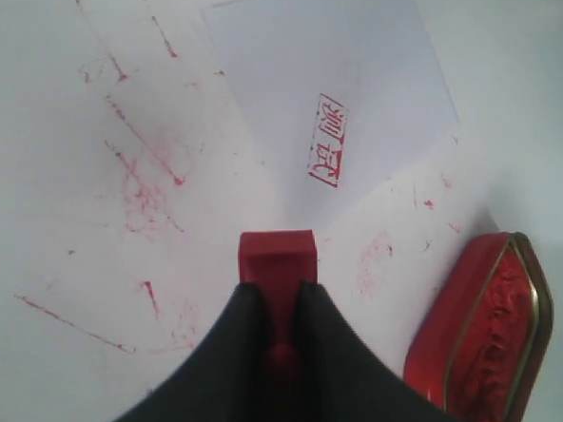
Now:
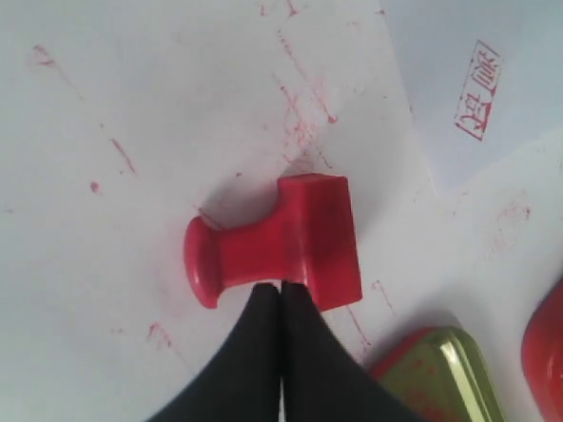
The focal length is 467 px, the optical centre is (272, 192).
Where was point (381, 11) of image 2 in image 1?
[220, 72]
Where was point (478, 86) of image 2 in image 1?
[327, 136]
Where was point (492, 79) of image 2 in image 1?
[339, 128]
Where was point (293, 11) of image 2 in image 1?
[123, 76]
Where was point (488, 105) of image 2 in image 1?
[338, 152]
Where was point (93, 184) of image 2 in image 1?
out of view
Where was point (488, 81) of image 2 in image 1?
[336, 130]
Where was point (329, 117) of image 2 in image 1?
[175, 179]
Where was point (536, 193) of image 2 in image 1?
[396, 230]
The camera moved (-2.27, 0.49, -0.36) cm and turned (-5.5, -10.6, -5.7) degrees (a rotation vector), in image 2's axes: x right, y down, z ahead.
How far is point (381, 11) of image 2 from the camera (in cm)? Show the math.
Same point in image 1: (220, 72)
Lens distortion: small
With the camera's turn undone = (220, 72) rotated by (5.5, 10.6, 5.7) degrees = (321, 23)
Parallax in x = 321 - 381 = -60 px
Pixels from centre = 321 - 272 = 49 px
Depth = (focal length * move right - pixels from centre * move ahead) / parallax = (467 * (-2.27) - 49 * (-0.36)) / (-60) = (-1060.09 - (-17.64)) / (-60) = -1042.45 / (-60) = 17.4 cm
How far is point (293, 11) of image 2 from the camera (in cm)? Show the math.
Same point in image 1: (123, 76)
Lens distortion: small
With the camera's turn undone = (123, 76) rotated by (5.5, 10.6, 5.7) degrees = (225, 23)
Parallax in x = 225 - 293 = -68 px
Pixels from centre = 225 - 272 = -47 px
Depth = (focal length * move right - pixels from centre * move ahead) / parallax = (467 * (-2.27) - (-47) * (-0.36)) / (-68) = (-1060.09 - 16.92) / (-68) = -1077.01 / (-68) = 15.8 cm
